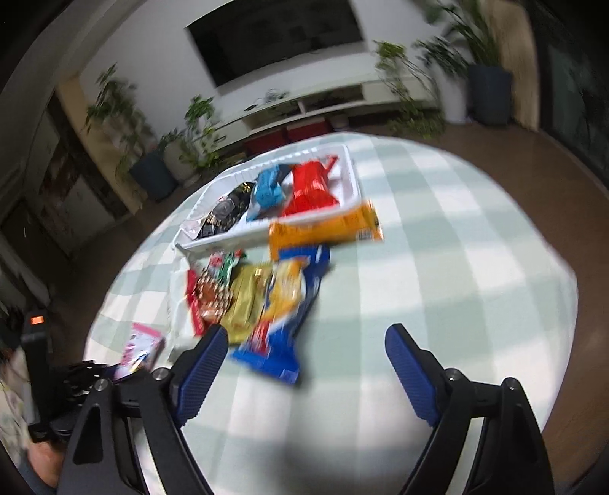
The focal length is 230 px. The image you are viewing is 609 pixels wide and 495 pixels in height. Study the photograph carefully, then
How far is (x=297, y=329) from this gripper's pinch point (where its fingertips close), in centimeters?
7.0

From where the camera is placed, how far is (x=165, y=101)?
1.55 metres

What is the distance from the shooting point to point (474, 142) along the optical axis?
44.14 inches

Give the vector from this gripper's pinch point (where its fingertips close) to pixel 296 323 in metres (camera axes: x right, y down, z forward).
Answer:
(-0.008, 0.009, 0.045)

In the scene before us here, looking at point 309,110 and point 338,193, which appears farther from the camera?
point 309,110

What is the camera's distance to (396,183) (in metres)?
0.28

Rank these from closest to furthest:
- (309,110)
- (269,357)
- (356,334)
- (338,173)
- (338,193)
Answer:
(269,357) < (356,334) < (338,193) < (338,173) < (309,110)

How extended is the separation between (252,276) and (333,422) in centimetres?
15.2

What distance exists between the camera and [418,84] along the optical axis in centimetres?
118.3

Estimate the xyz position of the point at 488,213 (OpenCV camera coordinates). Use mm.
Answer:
(207, -57, 199)

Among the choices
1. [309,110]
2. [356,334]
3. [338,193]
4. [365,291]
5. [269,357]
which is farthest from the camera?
[309,110]

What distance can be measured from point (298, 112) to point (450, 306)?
6.484 feet

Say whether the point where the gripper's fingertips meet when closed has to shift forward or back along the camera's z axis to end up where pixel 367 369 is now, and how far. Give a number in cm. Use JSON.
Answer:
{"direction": "forward", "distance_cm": 2.5}

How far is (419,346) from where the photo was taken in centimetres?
15.0

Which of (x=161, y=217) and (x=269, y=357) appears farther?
(x=161, y=217)

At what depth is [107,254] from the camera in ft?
6.31

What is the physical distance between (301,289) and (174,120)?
8.066 feet

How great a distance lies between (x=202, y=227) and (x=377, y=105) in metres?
1.98

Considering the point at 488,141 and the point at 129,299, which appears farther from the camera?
the point at 488,141

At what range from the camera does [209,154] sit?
68.89 inches

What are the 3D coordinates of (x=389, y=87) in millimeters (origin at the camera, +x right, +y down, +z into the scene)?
(614, -1279, 1248)

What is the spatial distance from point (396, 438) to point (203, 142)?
2161mm

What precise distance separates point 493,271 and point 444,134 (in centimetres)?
165.2

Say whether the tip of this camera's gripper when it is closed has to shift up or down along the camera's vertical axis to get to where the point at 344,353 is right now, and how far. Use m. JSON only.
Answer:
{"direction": "down", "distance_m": 0.032}

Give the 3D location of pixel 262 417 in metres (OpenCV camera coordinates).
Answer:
(-0.034, 0.120, 0.153)

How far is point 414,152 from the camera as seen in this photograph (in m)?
0.32

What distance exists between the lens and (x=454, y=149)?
3.674 ft
